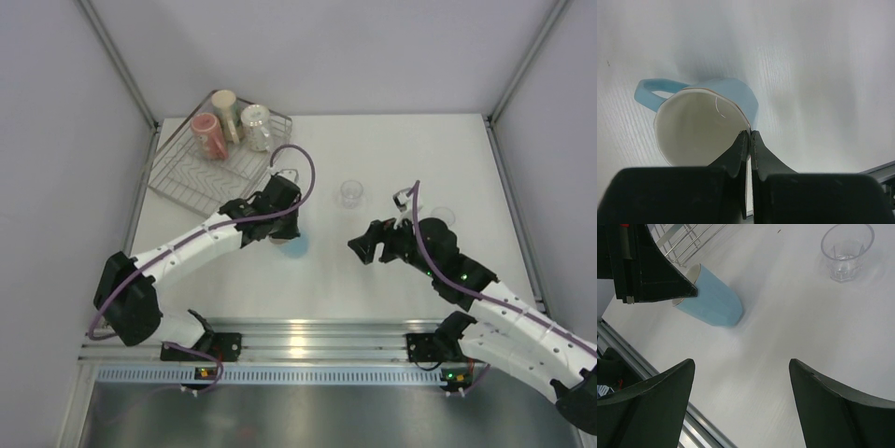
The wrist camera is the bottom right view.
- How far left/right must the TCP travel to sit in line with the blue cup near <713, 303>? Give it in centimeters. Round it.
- 5 cm left
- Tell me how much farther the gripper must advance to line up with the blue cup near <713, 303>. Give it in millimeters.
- 154 mm
